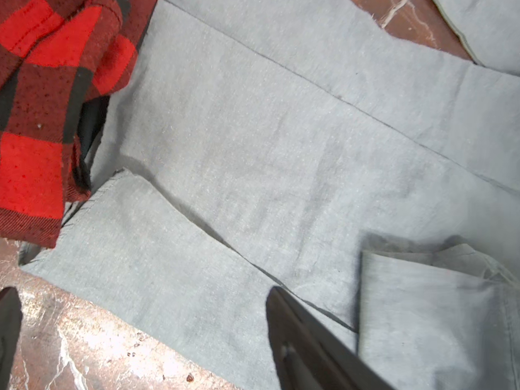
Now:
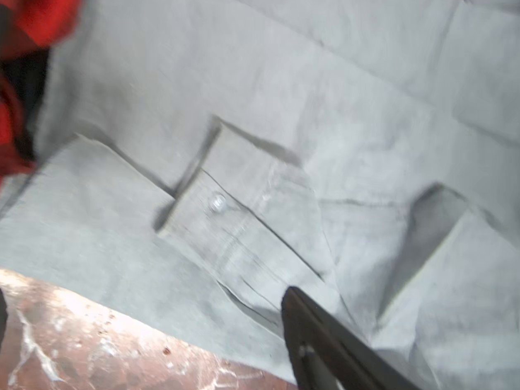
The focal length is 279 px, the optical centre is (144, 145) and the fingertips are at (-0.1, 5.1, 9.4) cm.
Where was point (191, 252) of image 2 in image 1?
[217, 283]
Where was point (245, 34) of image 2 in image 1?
[270, 87]
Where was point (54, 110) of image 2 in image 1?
[106, 147]
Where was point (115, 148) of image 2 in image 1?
[155, 182]
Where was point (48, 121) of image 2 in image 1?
[100, 155]
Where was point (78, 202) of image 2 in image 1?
[120, 228]
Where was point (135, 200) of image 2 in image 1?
[169, 230]
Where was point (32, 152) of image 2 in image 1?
[88, 182]
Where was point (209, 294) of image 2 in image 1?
[233, 324]
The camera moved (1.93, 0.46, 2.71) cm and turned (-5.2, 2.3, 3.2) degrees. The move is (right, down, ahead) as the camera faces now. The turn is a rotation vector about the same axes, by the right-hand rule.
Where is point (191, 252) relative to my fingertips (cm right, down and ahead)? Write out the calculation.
In image 1: (217, 283)
Lens distortion: small
Corrected for the turn = (217, 283) rotated by (5.2, -2.3, -3.2) degrees = (209, 248)
Shift in x = 209 - 191 = 18 px
Pixels from centre = 209 - 144 = 65 px
Depth = (focal length × move right - pixels from centre × move ahead) / shift = (279 × 1.93 - 65 × 2.71) / 18 = (538.47 - 176.15) / 18 = 362.32 / 18 = 20.1 cm
Right of the camera ≈ 3.4 cm
Down from the camera ≈ 7.2 cm
From the fingertips = (right, down, depth) - fingertips = (3.4, 7.2, 20.1) - (-0.1, 5.1, 9.4) = (3.5, 2.1, 10.7) cm
Between the fingers? no
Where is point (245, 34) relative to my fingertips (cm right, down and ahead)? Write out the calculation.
In image 1: (270, 87)
Lens distortion: small, but non-square pixels can throw off triangulation
Depth ≈ 21.9 cm
Right of the camera ≈ 7.9 cm
Down from the camera ≈ -8.1 cm
From the fingertips = (right, down, depth) - fingertips = (7.9, -8.1, 21.9) - (-0.1, 5.1, 9.4) = (8.0, -13.2, 12.5) cm
Between the fingers? no
